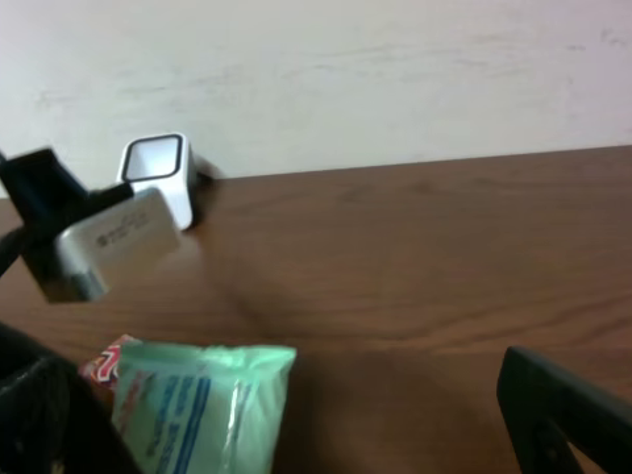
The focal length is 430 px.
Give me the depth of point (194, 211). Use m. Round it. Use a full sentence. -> In this image, the depth of point (194, 211) is roughly 0.52m.
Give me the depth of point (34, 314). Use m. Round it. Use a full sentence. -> In this image, the depth of point (34, 314) is roughly 0.38m.
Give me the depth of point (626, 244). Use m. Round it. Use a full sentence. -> In this image, the depth of point (626, 244) is roughly 0.39m.
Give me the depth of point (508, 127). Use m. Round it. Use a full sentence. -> In this image, the depth of point (508, 127) is roughly 0.55m.
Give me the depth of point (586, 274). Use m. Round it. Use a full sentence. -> In this image, the depth of point (586, 274) is roughly 0.36m.
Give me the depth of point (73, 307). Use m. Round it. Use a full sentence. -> In this image, the depth of point (73, 307) is roughly 0.38m.
